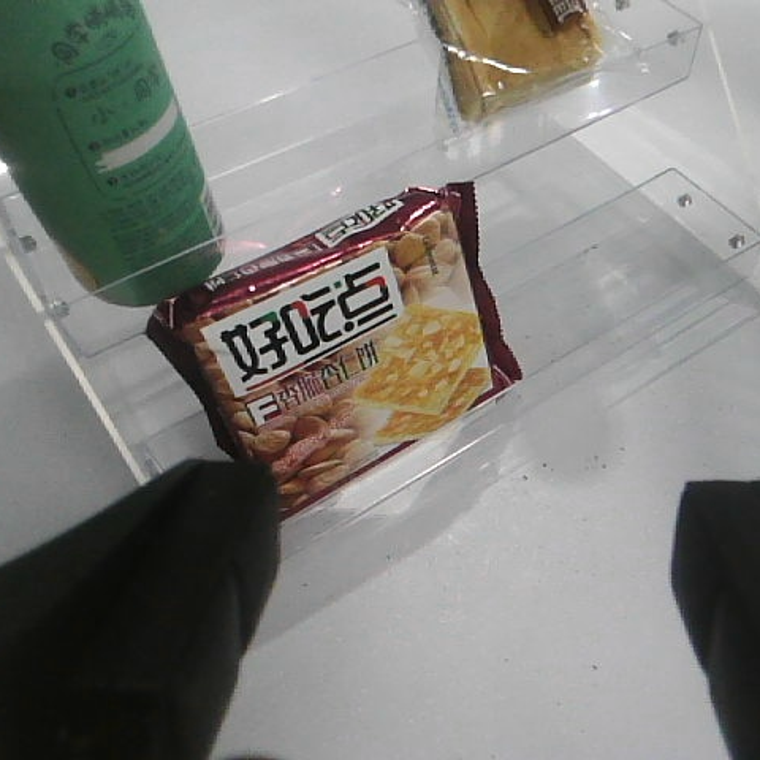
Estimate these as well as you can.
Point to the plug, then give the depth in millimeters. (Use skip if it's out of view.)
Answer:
skip
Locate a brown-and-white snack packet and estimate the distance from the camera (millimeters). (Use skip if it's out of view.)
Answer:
(338, 357), 331 millimeters
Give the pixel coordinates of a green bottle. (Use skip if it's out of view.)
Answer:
(100, 143)
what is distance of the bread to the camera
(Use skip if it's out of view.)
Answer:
365 millimeters
